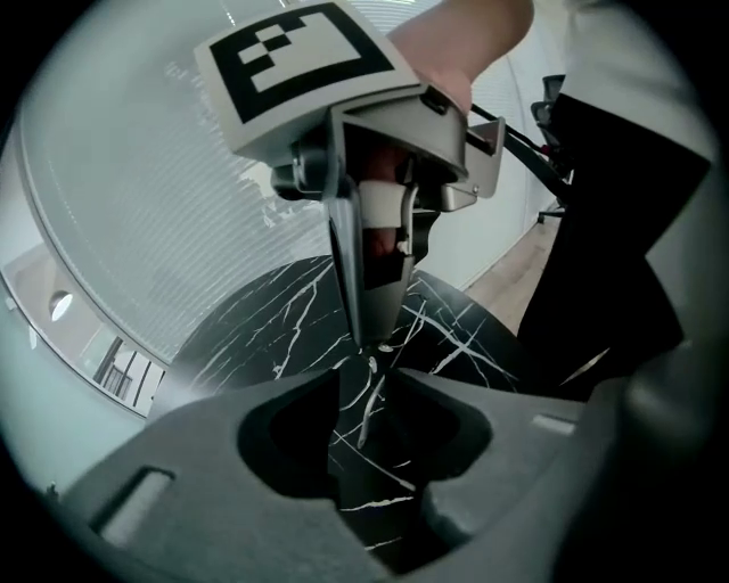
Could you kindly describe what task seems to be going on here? Someone seems to be using a hand-held gripper, marked with a black-and-white square pattern, to handle something small over the table, though the exact purpose isn't clear.
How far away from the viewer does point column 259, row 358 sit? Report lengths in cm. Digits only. 22.2
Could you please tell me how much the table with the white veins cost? Sorry, the photo can't show its price.
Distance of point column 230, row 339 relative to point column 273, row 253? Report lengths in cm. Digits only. 31.0
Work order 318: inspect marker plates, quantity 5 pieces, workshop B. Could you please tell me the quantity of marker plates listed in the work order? The work order lists a quantity of 5 pieces.
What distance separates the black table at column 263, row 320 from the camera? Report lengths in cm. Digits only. 28.6
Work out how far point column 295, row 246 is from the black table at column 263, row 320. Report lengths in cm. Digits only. 31.4
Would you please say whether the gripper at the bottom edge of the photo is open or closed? The gripper appears to be open, with a gap between its jaws.
